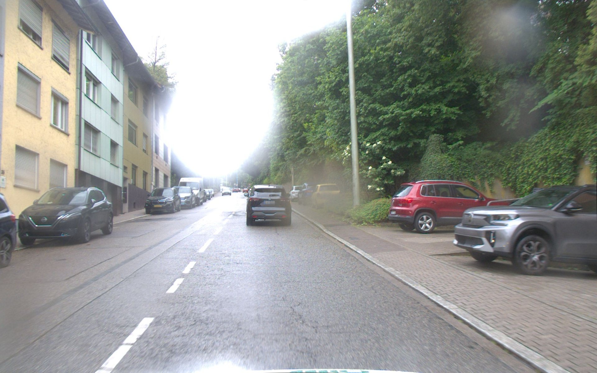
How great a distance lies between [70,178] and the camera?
896 inches

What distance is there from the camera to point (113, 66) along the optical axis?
3137 centimetres

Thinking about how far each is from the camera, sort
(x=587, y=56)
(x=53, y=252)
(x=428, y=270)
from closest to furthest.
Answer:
1. (x=428, y=270)
2. (x=53, y=252)
3. (x=587, y=56)

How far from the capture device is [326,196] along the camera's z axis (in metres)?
30.6

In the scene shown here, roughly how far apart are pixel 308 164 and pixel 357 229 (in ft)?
103

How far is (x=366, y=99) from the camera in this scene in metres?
21.5

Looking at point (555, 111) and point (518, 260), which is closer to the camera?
point (518, 260)

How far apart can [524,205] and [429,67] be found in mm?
11324

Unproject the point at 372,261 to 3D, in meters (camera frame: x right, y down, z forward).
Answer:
(1.49, 1.58, 10.71)

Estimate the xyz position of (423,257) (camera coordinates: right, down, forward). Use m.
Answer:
(2.61, 1.52, 10.85)

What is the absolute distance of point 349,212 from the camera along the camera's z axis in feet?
67.9

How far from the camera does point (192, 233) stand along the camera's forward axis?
674 inches

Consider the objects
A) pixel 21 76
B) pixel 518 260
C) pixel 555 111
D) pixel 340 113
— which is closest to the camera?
pixel 518 260

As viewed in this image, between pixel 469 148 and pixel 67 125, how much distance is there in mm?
17657

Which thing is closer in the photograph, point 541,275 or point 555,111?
point 541,275

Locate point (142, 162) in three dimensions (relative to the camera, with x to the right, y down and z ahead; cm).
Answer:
(-1191, -146, 3716)

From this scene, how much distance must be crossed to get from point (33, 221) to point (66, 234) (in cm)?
92

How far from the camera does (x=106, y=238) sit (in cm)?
1625

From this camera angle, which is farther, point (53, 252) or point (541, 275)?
point (53, 252)

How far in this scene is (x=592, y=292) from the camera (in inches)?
285

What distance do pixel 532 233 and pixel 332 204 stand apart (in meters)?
17.4

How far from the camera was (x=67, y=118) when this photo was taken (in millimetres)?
22836

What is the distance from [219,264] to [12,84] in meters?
12.1
